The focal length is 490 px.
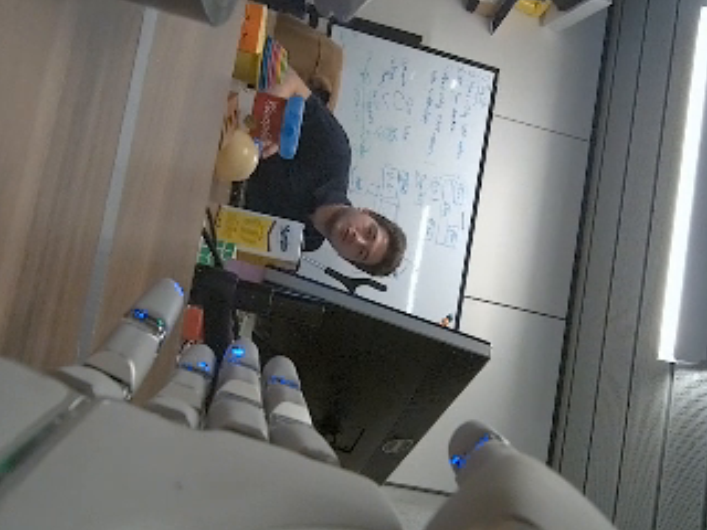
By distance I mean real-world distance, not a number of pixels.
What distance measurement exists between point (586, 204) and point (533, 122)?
0.462 meters

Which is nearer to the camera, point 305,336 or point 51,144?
point 51,144

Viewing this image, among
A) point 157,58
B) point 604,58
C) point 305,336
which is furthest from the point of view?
point 604,58

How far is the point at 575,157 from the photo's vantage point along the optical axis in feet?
8.400

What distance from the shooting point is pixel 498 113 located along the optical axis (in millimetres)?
2546

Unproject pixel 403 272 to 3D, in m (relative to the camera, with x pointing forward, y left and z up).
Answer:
(2.088, -0.210, -0.038)

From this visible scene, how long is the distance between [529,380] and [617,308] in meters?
0.516

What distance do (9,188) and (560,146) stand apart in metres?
2.706

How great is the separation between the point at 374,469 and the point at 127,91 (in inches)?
37.37

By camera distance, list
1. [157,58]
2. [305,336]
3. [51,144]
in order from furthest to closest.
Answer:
[305,336] → [157,58] → [51,144]

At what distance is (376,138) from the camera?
2126 millimetres

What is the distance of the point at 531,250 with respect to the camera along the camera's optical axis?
8.105ft

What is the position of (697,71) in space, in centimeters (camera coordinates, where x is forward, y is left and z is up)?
(181.7, -120.1, 61.5)

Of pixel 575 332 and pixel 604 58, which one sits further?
pixel 604 58

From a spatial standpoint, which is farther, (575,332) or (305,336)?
(575,332)

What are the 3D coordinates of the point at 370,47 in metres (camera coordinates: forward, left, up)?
(2.155, -0.067, 0.834)

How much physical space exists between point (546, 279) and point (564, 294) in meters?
0.115

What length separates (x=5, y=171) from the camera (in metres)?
0.162

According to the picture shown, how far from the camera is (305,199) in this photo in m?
1.604

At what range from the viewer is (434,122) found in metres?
2.161

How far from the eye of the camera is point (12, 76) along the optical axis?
0.159 metres

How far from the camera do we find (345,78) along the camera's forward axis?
2.131 meters

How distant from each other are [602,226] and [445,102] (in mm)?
931
